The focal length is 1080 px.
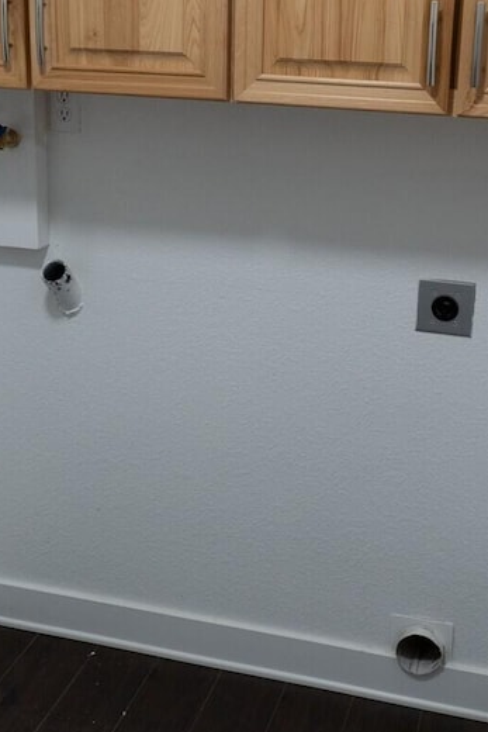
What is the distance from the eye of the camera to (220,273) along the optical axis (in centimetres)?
233

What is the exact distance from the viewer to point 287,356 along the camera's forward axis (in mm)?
2340

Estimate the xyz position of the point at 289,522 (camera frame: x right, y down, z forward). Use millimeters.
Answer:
(102, 348, 2467)

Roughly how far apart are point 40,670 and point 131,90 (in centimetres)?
139

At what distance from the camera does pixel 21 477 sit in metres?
2.64

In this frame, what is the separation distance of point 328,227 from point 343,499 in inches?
23.9

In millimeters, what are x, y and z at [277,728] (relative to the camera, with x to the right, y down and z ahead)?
(74, 774, 2410)

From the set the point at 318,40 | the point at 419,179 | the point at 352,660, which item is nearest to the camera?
the point at 318,40

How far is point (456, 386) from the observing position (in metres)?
2.25

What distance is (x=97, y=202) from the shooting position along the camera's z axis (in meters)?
2.36

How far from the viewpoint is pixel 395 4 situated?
173 cm

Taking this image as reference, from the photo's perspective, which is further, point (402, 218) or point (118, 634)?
point (118, 634)

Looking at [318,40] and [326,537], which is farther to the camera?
[326,537]

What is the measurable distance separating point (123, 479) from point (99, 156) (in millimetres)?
750

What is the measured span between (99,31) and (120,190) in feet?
1.62

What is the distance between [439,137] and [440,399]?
0.55 meters

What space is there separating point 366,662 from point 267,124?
1216mm

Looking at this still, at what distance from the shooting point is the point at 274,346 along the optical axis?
2.34 m

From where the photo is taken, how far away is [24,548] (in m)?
2.70

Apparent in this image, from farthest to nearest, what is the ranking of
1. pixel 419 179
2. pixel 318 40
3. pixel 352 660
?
pixel 352 660 → pixel 419 179 → pixel 318 40

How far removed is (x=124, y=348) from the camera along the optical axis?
245 cm

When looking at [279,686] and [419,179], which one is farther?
[279,686]

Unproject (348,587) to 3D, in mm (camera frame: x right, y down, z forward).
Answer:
(233, 492, 2471)
